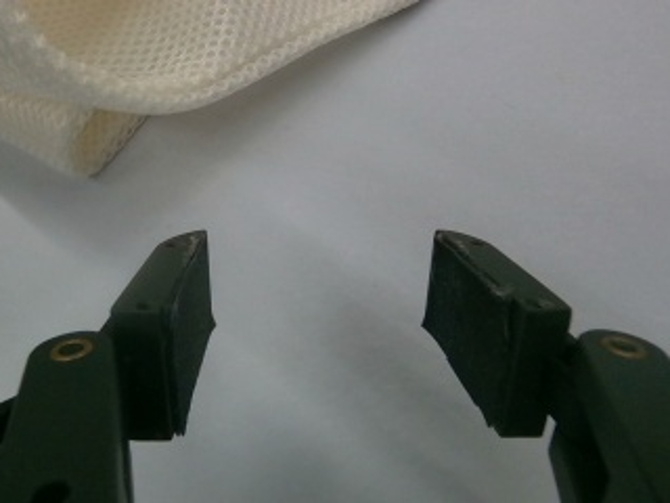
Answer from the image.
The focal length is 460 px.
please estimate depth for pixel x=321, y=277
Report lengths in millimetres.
151
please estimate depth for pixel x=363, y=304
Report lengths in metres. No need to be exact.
0.15
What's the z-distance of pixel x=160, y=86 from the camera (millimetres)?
137
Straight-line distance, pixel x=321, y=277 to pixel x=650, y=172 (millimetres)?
116
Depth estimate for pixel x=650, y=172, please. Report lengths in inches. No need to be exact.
6
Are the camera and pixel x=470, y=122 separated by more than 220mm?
No
